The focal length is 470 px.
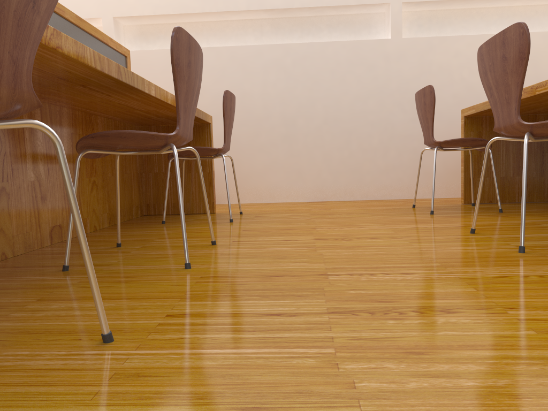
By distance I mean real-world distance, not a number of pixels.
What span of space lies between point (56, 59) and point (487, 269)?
1.20 metres

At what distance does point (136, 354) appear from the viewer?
732 millimetres

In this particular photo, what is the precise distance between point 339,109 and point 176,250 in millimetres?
2306

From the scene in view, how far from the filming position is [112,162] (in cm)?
250

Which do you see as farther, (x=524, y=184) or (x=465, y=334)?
(x=524, y=184)

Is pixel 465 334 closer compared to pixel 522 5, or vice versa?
pixel 465 334

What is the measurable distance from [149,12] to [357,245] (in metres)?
2.86

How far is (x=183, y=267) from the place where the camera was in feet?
4.49

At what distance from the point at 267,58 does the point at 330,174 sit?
3.31 ft

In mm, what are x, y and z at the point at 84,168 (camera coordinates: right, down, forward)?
(-872, -168, 2181)

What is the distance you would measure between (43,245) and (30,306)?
88 cm

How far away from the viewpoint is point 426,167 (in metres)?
3.62

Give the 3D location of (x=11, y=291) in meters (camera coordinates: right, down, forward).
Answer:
(-0.64, 0.21, 1.15)

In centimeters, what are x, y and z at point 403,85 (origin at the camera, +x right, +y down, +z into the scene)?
(97, -91, 358)

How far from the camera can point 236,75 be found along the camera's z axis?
364 cm

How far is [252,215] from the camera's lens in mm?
2751

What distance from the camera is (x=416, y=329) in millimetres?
801

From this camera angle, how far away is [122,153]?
59.9 inches

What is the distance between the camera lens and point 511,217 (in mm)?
2311

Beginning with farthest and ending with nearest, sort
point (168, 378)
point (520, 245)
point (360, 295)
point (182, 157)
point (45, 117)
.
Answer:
point (182, 157), point (45, 117), point (520, 245), point (360, 295), point (168, 378)

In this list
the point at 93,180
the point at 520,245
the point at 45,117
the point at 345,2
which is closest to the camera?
the point at 520,245

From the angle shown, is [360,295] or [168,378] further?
[360,295]

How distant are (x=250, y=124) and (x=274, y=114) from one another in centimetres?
20
